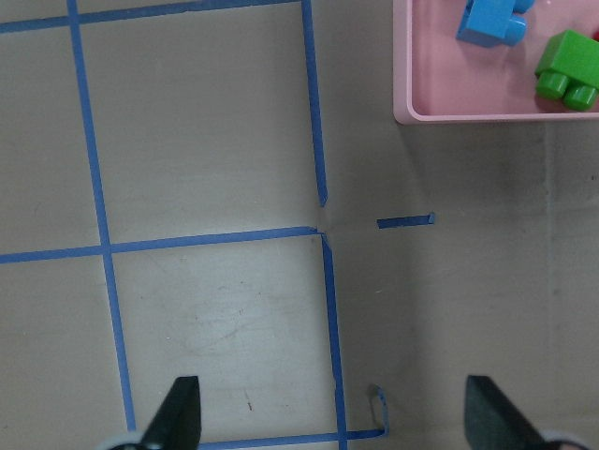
### How far should the end effector advance along its axis to be level with the blue block? Roughly is fine.
Around 0.27 metres.

### Please report the left/right offset of the blue block from the gripper. Roughly is fine.
0.16 metres to the right.

### how far up or down should you move the gripper, in its own frame, to line up on the blue block? Roughly is fine.
0.22 metres up.

